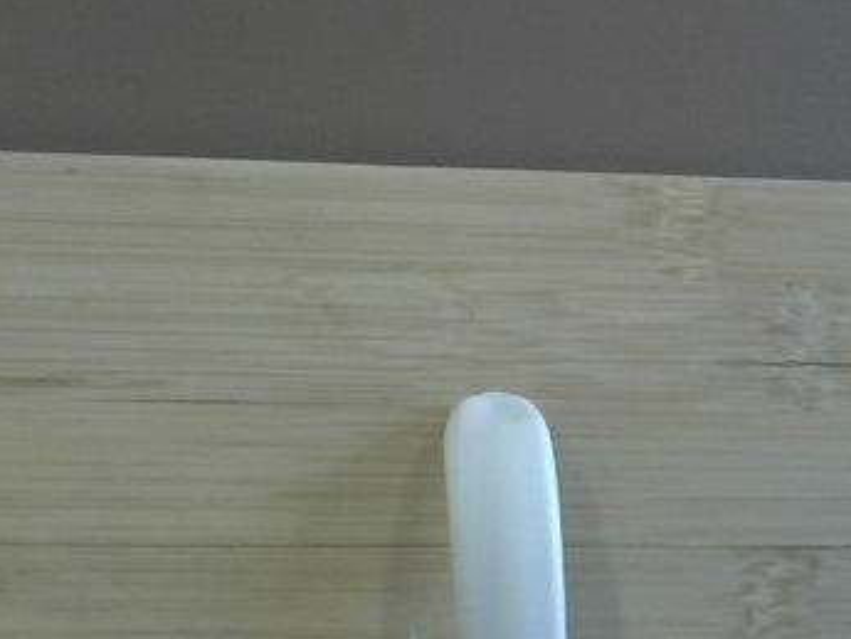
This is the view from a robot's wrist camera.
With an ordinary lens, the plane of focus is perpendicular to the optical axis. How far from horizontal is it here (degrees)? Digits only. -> 10
